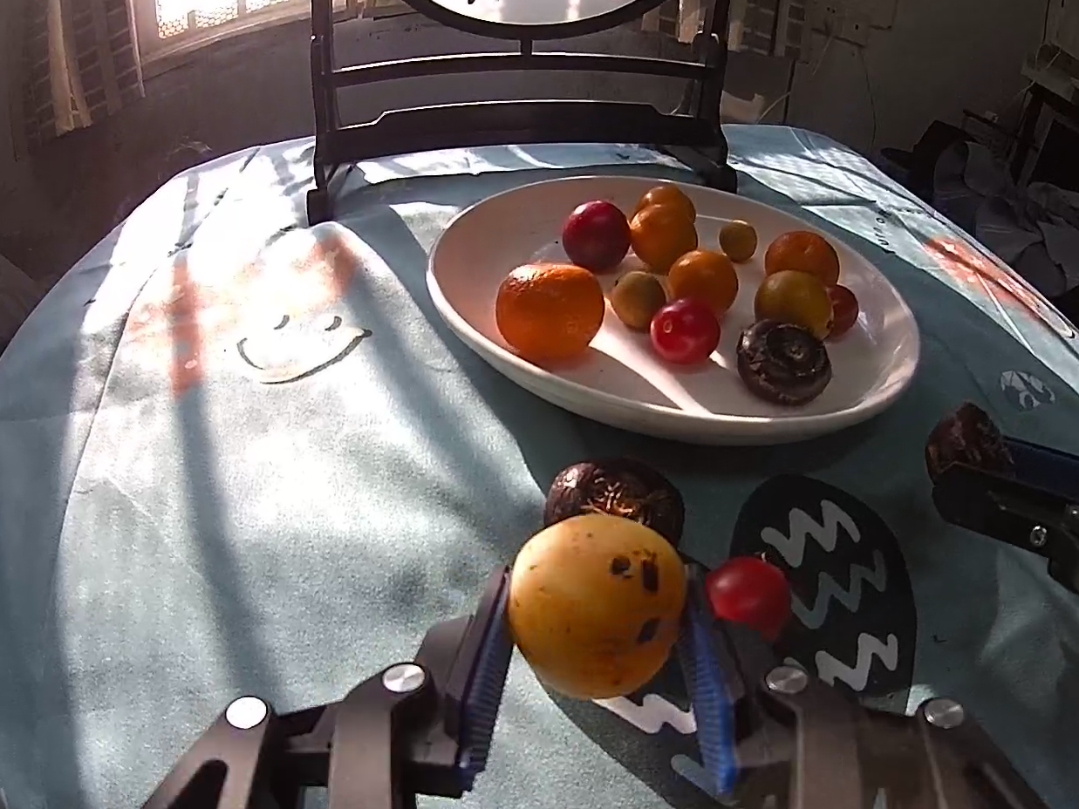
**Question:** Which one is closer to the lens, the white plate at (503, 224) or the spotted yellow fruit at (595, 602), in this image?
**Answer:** spotted yellow fruit

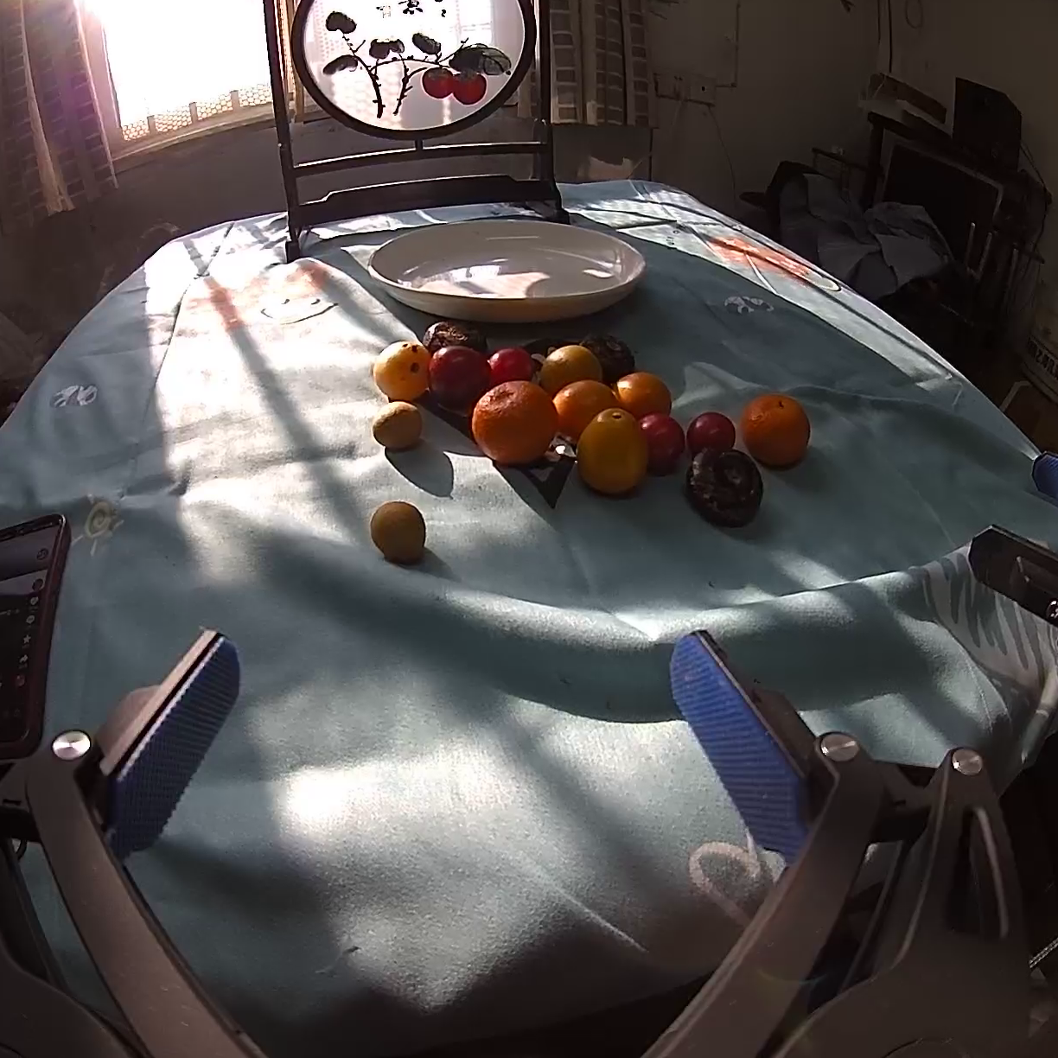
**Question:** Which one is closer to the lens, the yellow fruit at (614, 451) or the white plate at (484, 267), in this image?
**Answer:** yellow fruit

